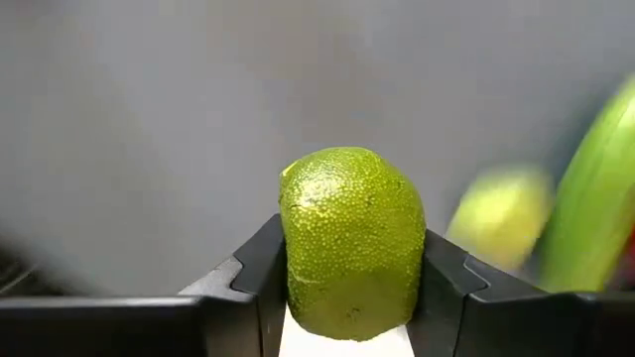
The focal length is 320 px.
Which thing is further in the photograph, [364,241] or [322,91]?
[322,91]

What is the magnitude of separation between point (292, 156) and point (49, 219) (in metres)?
0.244

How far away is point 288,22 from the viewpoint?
221 millimetres

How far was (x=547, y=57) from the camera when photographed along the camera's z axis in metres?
0.211

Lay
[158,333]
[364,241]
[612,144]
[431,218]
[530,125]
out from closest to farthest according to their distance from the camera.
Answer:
[158,333], [364,241], [612,144], [530,125], [431,218]

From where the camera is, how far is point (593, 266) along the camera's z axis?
21.7 centimetres

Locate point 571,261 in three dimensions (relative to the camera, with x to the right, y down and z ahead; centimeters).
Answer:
(17.7, 5.7, 22.1)

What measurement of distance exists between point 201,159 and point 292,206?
0.674 feet

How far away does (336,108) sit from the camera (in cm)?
23.8

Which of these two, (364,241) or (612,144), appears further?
(612,144)

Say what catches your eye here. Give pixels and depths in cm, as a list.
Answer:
- lime (349, 243): 7.3 cm

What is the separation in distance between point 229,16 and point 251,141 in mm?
90

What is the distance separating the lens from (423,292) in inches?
3.01

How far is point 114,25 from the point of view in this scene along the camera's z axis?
9.14 inches

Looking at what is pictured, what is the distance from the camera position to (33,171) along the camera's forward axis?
11.13 inches

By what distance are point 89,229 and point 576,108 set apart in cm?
41.3

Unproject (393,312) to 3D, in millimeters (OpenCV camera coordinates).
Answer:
(19, 33, 79)

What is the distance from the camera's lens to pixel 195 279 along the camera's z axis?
30.8cm
